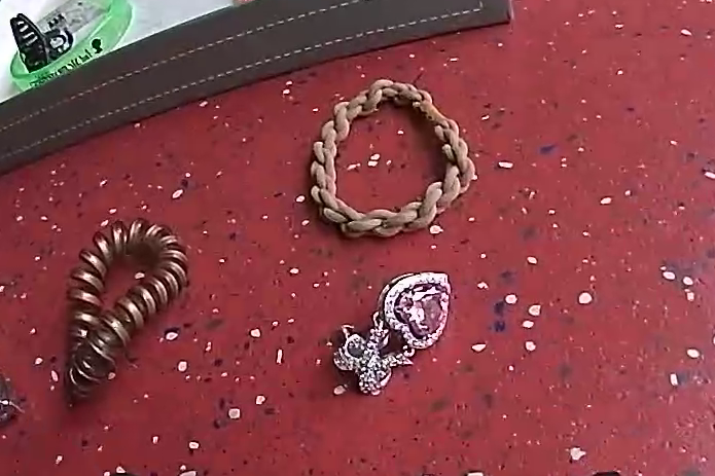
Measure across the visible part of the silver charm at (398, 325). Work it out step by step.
Actual span: about 3.1 cm
Edges: (351, 371), (446, 279)
Span in the image = sqrt((446 - 351)^2 + (371 - 279)^2) = 132 px
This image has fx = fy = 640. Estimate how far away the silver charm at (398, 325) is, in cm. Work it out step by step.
Depth = focal length * actual span / span in the image = 640 * 3.1 / 132 = 15.0 cm
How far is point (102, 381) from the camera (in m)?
0.180
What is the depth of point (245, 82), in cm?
23.0
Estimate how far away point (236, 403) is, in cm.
16.3
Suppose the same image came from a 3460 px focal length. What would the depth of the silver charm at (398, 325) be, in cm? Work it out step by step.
Depth = focal length * actual span / span in the image = 3460 * 3.1 / 132 = 81.3 cm
